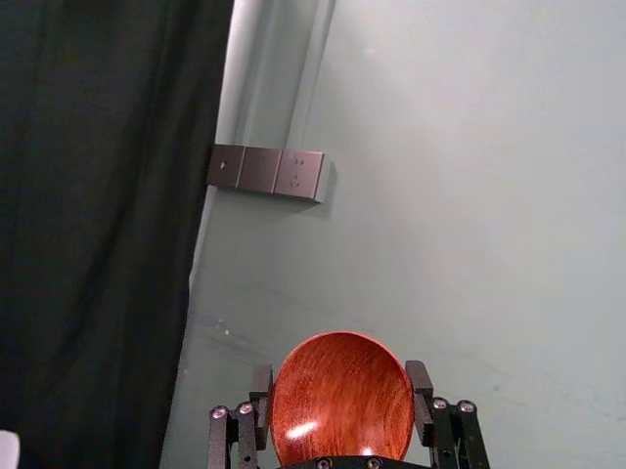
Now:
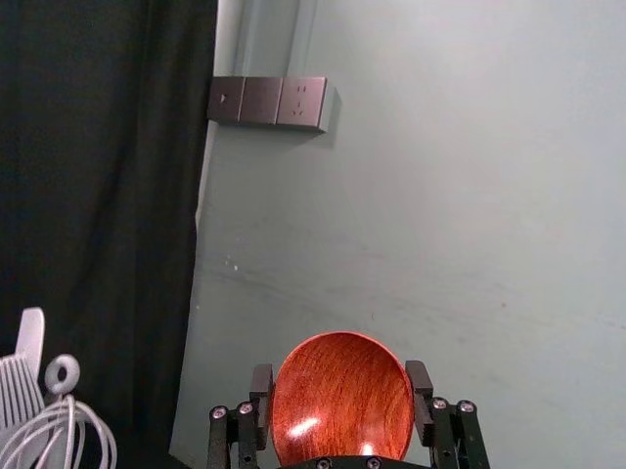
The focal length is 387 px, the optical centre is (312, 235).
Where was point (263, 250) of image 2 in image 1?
[255, 316]
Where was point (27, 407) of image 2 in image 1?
out of view
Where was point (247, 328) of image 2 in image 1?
[236, 396]
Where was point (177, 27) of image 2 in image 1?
[183, 98]
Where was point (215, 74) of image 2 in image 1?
[217, 142]
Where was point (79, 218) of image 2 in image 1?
[72, 279]
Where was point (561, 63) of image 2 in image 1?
[546, 153]
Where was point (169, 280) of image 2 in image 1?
[158, 343]
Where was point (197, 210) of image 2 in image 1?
[191, 272]
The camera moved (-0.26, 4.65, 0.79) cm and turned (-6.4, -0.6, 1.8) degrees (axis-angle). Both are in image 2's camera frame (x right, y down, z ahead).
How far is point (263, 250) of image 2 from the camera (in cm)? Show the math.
Match in image 1: (255, 316)
Lens distortion: small
With the camera's turn undone = (255, 316) rotated by (6.4, 0.6, -1.8) degrees = (262, 273)
Disparity in y = 273 − 250 = 23 px
Pixels from centre = 273 − 235 = 38 px
Depth = (focal length × move down − pixels from centre × move ahead) / disparity = (387 × 4.65 − 38 × 0.79) / 23 = (1799.55 − 30.02) / 23 = 1769.53 / 23 = 76.9 cm
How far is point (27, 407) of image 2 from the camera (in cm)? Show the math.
Match in image 1: out of view, so can't triangulate
Estimated depth ≈ 17.9 cm
